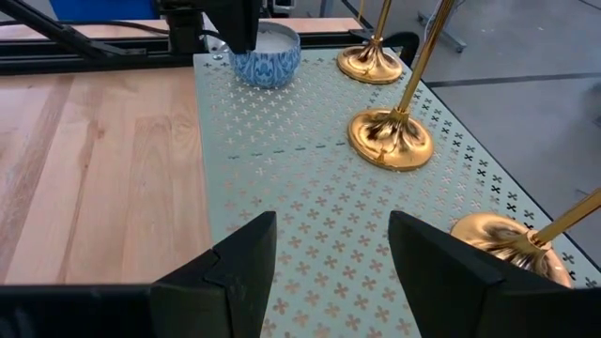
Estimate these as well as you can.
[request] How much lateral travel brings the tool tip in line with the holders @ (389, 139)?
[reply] right 0.054 meters
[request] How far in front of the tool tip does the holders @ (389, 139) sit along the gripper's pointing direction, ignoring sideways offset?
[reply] approximately 0.122 meters
